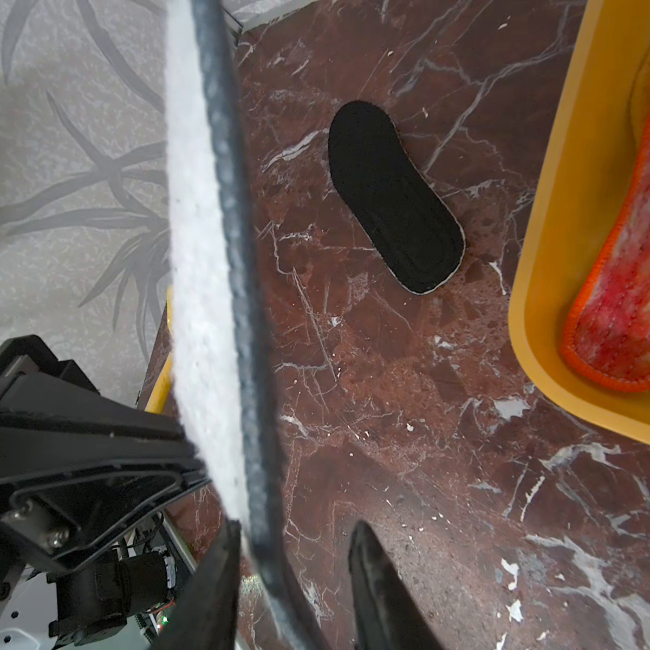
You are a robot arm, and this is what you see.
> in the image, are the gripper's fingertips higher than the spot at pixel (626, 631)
yes
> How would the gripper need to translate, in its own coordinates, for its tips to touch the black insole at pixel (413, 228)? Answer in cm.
right: 11 cm, up: 2 cm, forward: 26 cm
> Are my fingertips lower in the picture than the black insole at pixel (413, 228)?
yes
